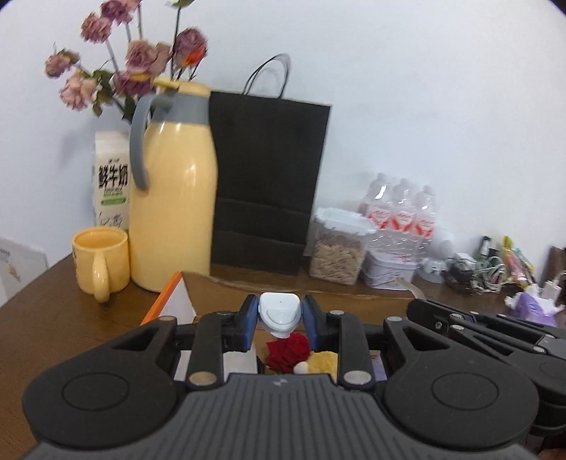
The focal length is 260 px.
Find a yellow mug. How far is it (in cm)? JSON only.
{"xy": [101, 251], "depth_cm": 29.8}
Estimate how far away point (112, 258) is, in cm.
31.7
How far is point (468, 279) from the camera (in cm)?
57.1
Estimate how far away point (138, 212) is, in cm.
33.3
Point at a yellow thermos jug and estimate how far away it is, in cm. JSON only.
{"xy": [172, 155], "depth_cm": 31.7}
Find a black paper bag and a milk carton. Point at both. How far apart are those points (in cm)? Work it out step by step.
Black paper bag: at (268, 141), depth ≈ 45.0 cm
Milk carton: at (110, 174), depth ≈ 39.2 cm
Gap in the image plane ≈ 28.7 cm
Depth gap = 45.0 - 39.2 = 5.8 cm
Total distance = √(gap in the image plane² + depth gap²) = √(28.7² + 5.8²) = 29.3 cm
